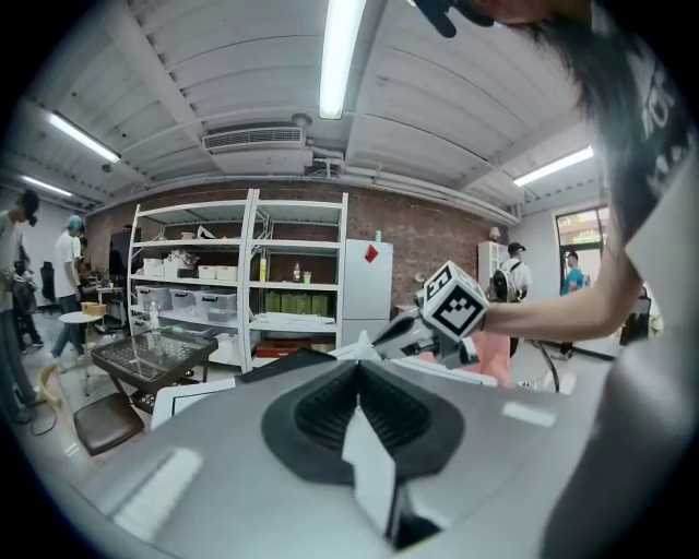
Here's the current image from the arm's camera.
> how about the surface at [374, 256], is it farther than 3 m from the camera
no
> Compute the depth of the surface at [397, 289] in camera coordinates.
~2.51 m
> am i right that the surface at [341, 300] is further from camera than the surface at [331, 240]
no
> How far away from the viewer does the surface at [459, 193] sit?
~2.21 m
